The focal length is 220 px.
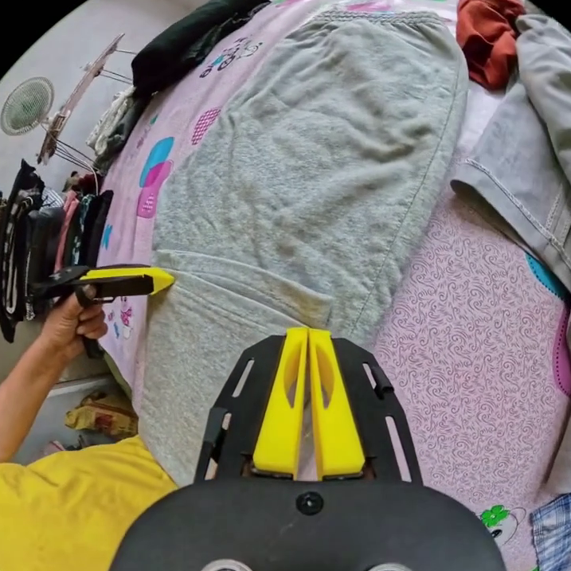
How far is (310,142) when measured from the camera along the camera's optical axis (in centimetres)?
21.3

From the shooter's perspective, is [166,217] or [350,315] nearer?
[350,315]

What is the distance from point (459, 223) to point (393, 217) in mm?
56

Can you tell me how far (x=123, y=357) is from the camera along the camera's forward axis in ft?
1.430

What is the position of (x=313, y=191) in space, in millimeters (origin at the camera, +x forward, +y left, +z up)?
(204, -25, 89)

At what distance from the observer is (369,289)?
0.570 feet

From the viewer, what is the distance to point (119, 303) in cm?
46.3

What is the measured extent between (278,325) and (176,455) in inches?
11.08

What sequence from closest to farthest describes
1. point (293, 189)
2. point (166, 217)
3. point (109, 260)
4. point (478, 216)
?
1. point (478, 216)
2. point (293, 189)
3. point (166, 217)
4. point (109, 260)

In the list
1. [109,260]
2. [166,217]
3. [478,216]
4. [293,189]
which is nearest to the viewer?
[478,216]

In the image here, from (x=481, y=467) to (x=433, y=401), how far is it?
3.44 inches

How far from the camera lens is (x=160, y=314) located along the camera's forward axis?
0.292 metres

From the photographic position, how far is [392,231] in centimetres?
17.1

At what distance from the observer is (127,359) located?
1.380ft

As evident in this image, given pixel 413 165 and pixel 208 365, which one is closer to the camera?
pixel 413 165

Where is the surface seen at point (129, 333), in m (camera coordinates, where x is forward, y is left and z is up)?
(0.416, 0.342, -0.087)

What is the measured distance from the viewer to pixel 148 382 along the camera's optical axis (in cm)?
30.2

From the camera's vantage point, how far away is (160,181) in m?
0.407

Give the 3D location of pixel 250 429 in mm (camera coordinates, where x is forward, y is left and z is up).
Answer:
(61, 12, -45)

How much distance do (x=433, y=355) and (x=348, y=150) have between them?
19.8 centimetres

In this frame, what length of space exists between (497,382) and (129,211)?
72.7 centimetres

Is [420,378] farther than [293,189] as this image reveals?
No

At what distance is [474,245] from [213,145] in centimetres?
33.6
